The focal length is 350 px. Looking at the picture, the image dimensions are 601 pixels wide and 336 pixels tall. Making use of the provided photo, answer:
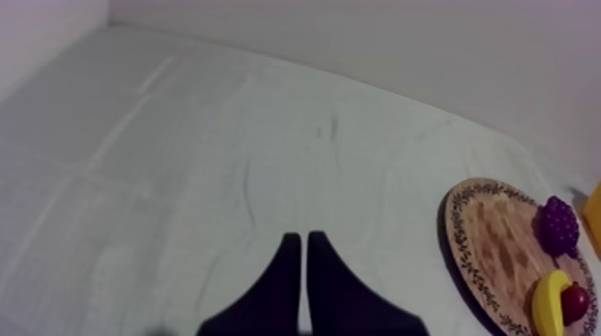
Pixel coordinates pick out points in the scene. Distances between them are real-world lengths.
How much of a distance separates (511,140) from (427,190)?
15.50 inches

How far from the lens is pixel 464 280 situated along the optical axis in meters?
0.347

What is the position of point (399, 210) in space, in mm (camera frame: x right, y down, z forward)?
(123, 49, 419)

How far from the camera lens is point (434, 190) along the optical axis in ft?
1.524

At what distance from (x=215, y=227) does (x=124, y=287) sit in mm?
109

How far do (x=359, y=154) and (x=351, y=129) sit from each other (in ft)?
0.198

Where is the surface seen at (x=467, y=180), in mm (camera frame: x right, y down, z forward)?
(258, 14, 492)

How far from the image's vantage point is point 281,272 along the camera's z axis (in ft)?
0.311

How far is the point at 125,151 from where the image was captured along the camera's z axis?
372 mm

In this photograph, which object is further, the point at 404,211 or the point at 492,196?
the point at 492,196

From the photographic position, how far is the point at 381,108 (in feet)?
1.990

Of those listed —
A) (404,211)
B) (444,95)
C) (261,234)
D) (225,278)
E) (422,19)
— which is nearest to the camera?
(225,278)

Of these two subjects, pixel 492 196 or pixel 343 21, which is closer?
pixel 492 196

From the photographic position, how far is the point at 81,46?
518 mm

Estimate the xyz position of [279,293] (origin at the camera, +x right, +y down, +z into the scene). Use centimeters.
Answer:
(-0.5, 3.1, 8.3)

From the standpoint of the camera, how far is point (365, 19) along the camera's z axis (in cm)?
59.9

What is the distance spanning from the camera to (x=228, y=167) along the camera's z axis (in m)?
0.400

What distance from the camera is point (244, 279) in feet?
0.988

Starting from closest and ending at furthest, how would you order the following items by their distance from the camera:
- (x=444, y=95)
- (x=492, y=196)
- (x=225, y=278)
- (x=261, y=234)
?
1. (x=225, y=278)
2. (x=261, y=234)
3. (x=492, y=196)
4. (x=444, y=95)

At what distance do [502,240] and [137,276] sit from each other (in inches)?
17.72

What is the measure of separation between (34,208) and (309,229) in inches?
11.87

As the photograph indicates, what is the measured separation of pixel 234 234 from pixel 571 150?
0.894 meters
